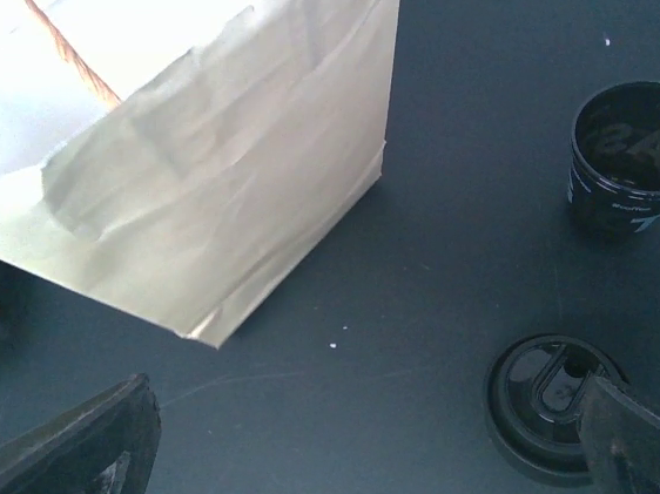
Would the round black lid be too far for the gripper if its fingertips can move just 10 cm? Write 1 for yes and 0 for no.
1

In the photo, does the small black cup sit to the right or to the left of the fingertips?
right

